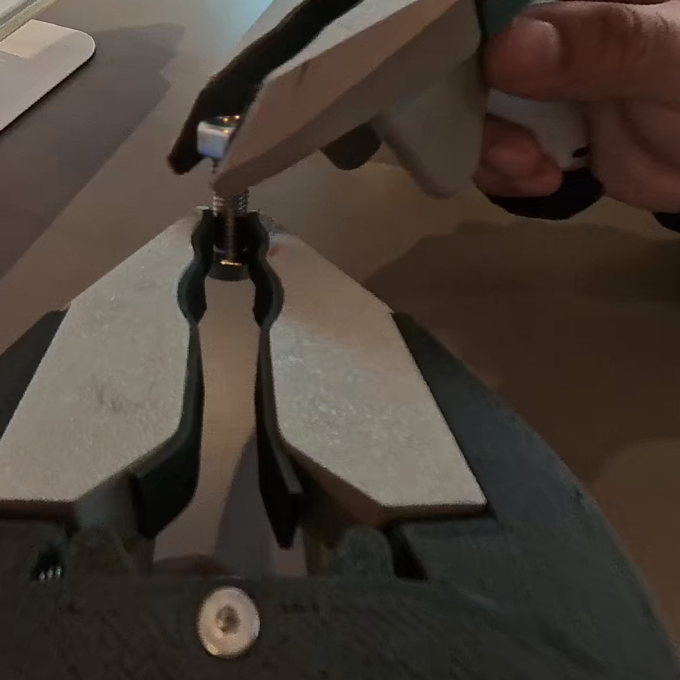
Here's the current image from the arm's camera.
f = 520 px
how far past the nut at pixel (212, 138) is the surface at (370, 171), depth-wise
A) 3.3 inches B) 6.4 inches
Answer:
B) 6.4 inches
From the camera, how far is the bolt at pixel (227, 232)?
A) 8.2 inches B) 4.9 inches
Answer:
B) 4.9 inches
The surface at (20, 166) vs the surface at (419, 425): is the first one nearer the camera?
A) Yes B) No
Answer:
B) No
how far apart the nut at pixel (212, 138) and the surface at (113, 166)
A) 15.4 inches B) 7.3 inches
Answer:
B) 7.3 inches
